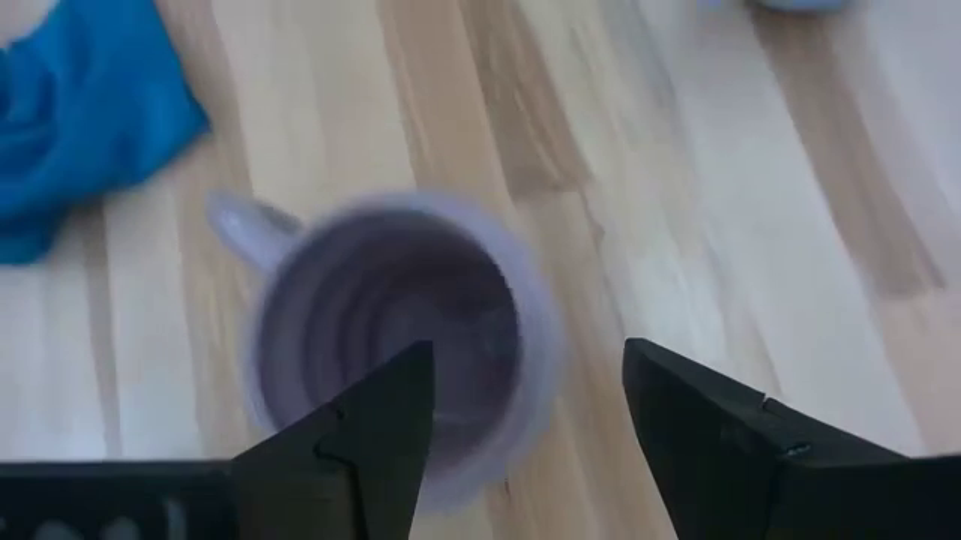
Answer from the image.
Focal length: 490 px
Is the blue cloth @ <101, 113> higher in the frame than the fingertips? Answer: yes
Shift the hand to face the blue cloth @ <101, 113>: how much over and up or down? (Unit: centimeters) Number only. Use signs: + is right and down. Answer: -21.8, -4.5
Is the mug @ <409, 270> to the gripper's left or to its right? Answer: left
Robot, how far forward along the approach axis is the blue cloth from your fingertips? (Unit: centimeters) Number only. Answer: 17.7
